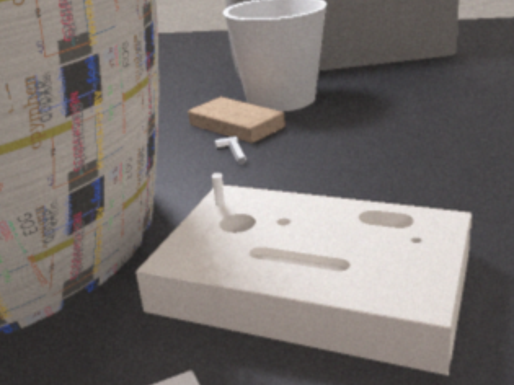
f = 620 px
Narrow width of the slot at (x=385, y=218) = 14 millimeters
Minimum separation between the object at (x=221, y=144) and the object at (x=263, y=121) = 6 millimeters
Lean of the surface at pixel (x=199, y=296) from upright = 0 degrees
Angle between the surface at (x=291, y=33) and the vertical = 9 degrees
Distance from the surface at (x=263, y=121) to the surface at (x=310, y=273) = 209 millimeters
